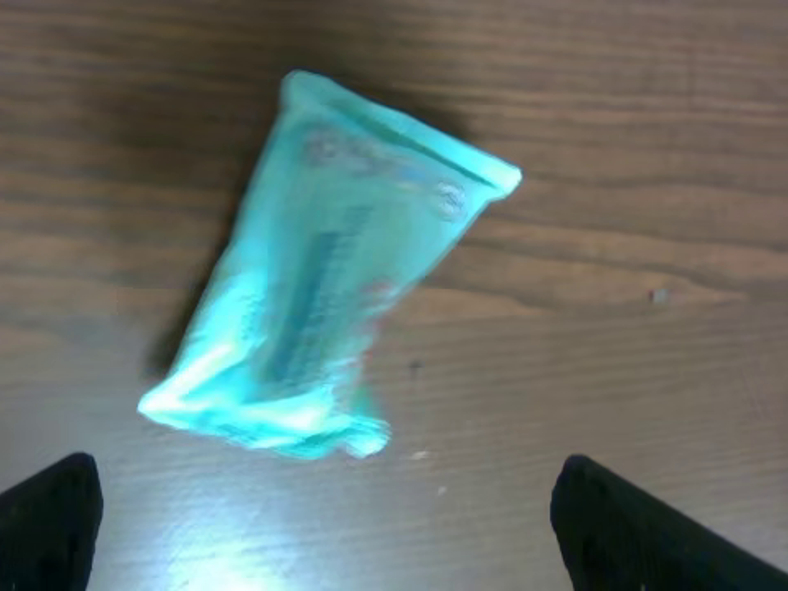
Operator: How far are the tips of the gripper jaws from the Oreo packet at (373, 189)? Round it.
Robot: about 4 in
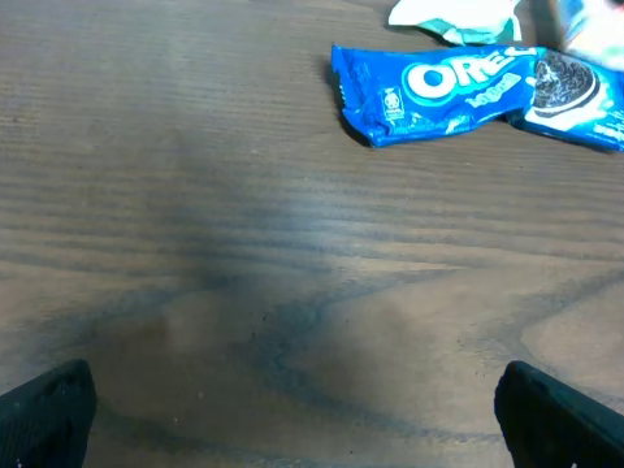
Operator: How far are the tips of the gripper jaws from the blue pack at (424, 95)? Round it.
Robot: about 7 in
